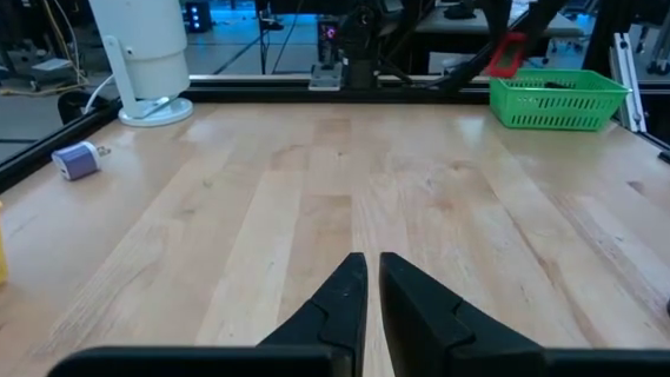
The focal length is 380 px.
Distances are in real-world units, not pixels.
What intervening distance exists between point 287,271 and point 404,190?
6.08 inches

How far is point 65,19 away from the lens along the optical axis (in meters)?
3.397

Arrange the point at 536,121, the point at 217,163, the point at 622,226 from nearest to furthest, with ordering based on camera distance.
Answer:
the point at 622,226
the point at 217,163
the point at 536,121

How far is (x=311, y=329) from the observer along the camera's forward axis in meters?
0.063

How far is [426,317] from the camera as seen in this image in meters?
0.067

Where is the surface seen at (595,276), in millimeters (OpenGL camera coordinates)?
(187, -63, -270)

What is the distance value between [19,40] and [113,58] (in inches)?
158.19

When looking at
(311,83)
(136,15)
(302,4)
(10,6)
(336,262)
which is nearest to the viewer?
(336,262)

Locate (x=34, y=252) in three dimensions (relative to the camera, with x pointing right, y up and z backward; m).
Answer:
(-0.235, -0.050, -0.293)

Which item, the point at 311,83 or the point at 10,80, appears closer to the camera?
the point at 311,83

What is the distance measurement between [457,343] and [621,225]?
34.8 cm

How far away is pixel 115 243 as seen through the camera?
0.305 metres

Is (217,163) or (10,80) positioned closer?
(217,163)

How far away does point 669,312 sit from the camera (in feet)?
0.787

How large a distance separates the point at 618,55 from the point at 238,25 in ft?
15.762

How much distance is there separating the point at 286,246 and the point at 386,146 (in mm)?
216

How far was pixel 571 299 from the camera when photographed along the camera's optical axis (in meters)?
0.251

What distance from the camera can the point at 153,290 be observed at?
259 millimetres

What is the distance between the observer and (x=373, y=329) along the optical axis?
0.231m

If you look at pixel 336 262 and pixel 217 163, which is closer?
pixel 336 262

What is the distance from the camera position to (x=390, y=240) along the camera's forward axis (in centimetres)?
30.8

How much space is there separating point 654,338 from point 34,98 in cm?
413.4

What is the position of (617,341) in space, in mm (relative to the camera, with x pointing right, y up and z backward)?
(168, -91, -222)
